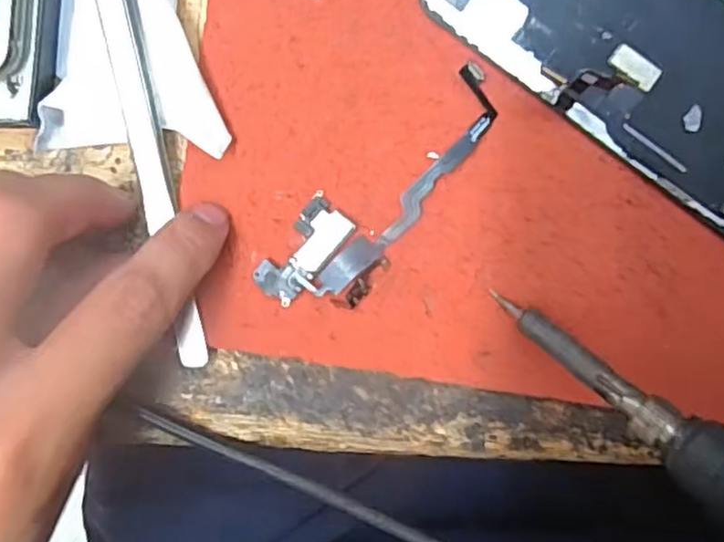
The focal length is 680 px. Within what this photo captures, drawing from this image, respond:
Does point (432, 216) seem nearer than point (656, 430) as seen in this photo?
No

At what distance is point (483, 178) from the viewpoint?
21.5cm

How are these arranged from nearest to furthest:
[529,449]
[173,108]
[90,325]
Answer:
[90,325]
[173,108]
[529,449]

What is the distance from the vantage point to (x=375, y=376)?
0.23 metres

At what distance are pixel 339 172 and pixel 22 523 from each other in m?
0.13

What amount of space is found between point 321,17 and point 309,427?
134mm

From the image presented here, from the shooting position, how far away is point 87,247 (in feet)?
0.73

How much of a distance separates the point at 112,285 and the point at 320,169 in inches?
2.90

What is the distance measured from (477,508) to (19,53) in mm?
320

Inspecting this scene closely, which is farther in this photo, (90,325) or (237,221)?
(237,221)

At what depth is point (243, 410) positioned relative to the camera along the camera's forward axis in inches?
9.06

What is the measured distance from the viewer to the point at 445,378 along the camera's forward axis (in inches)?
8.88

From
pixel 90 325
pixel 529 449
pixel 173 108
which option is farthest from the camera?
pixel 529 449

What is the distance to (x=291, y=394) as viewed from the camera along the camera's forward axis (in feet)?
0.75

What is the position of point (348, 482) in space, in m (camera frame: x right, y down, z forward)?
(-0.007, 0.117, 0.391)

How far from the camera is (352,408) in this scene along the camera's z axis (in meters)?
0.23

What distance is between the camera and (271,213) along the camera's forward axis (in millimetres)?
217

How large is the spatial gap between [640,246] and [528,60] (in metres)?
0.07

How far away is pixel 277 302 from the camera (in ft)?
0.72

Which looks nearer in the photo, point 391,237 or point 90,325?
point 90,325

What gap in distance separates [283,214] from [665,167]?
0.12 m

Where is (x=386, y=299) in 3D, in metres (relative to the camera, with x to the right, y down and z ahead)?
(0.008, 0.009, 0.221)

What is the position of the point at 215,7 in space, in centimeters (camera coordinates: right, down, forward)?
(-4.6, -8.4, 20.9)
